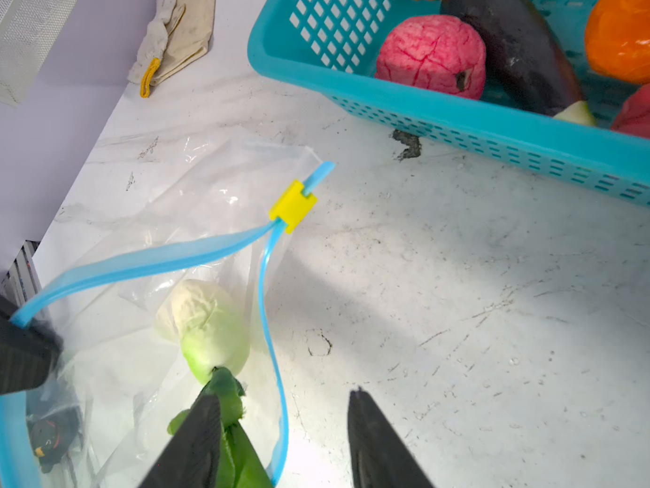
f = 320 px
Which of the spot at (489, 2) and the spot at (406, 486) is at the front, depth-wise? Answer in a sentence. I'd say the spot at (406, 486).
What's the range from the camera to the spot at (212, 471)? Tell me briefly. Estimated at 0.085 meters.
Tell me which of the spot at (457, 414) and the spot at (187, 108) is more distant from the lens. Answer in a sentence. The spot at (187, 108) is further.
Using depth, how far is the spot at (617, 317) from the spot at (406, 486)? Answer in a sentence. It's about 0.191 meters.
